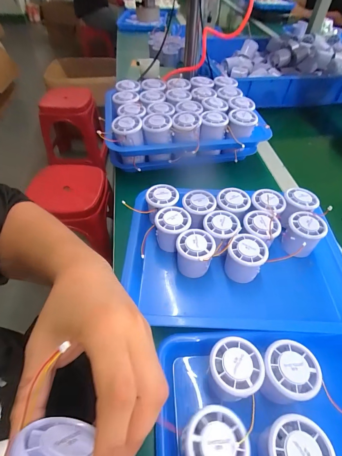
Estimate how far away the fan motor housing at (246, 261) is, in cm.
39.7
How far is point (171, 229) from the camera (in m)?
0.405
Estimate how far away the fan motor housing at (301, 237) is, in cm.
42.6
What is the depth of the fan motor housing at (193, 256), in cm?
40.3
